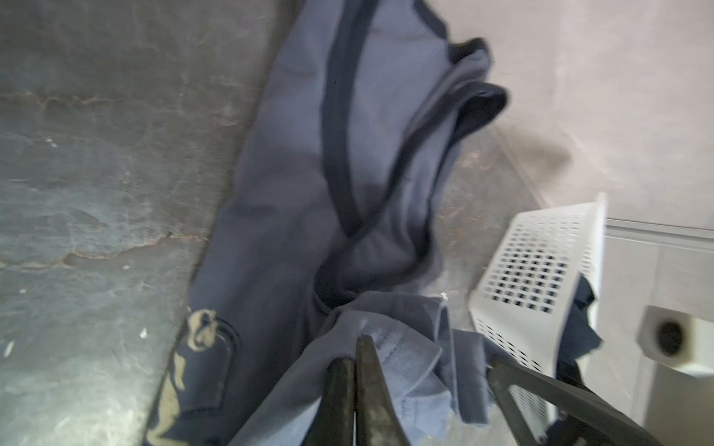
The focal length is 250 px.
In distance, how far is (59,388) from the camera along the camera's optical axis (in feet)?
0.34

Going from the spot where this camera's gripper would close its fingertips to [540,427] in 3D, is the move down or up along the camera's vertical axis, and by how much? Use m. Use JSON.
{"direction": "down", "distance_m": 0.071}

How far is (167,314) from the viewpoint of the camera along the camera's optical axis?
0.409ft

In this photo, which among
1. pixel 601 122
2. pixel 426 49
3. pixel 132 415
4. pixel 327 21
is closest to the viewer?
pixel 132 415

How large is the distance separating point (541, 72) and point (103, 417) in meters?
0.42

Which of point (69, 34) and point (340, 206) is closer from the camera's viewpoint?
point (69, 34)

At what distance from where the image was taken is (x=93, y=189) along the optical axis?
0.10 meters

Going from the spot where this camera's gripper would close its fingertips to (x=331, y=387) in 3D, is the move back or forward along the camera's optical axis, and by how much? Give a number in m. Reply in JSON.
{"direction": "back", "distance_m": 0.026}

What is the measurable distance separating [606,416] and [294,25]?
27.4cm

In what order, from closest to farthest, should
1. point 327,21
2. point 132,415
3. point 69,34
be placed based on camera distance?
point 69,34, point 132,415, point 327,21

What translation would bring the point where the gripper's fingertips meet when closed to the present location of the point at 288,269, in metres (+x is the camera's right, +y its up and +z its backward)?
(-0.040, 0.021, -0.059)

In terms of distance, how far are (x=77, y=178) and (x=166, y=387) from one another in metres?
0.10

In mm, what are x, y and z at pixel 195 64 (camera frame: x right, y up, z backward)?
(-78, 68, -120)

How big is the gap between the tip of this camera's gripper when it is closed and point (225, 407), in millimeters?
92

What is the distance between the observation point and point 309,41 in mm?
147

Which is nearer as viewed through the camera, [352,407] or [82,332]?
[352,407]

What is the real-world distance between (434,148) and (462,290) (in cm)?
20.8

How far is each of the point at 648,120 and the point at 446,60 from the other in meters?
0.27

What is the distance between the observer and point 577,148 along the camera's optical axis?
371 mm

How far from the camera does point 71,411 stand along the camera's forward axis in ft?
0.35

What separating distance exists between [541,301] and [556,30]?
0.832 ft

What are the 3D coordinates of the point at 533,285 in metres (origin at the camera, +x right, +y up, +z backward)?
(0.212, -0.077, -0.298)

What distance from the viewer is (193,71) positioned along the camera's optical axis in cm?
12.0

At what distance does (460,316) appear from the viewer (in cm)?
33.7

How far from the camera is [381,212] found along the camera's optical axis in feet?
0.62

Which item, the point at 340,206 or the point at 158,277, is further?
the point at 340,206

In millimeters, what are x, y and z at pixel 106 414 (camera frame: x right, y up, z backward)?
(-114, -85, -114)
